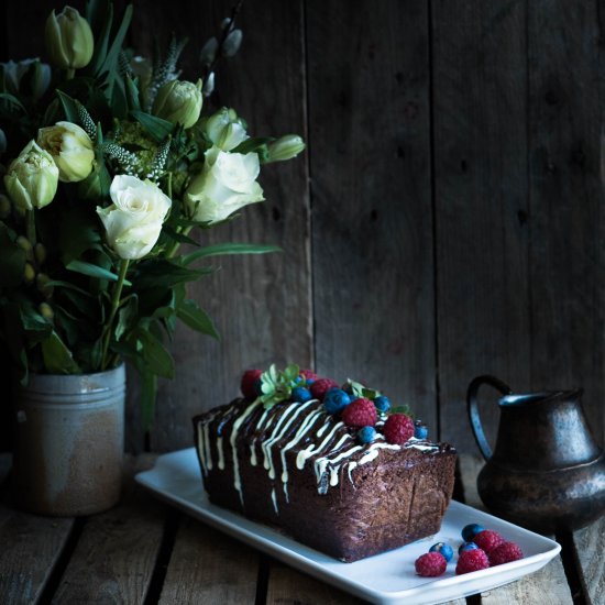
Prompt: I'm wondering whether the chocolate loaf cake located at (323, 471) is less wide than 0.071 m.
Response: Nope

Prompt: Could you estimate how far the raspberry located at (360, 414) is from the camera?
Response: About 1.19 m

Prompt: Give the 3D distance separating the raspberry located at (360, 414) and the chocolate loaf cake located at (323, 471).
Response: About 0.06 m

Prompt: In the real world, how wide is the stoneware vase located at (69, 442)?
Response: About 0.09 m

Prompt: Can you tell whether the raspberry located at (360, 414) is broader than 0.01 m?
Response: Yep

